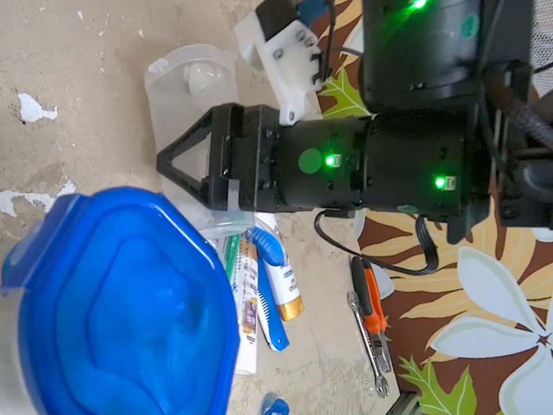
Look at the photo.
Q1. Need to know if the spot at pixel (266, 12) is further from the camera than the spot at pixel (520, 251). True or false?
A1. False.

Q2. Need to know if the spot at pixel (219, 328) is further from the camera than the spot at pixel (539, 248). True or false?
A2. False.

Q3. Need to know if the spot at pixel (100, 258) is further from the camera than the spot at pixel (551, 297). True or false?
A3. False.

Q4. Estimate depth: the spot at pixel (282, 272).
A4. Estimated at 42.1 cm.

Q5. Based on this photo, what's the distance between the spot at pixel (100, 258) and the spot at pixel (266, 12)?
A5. ~23.5 cm

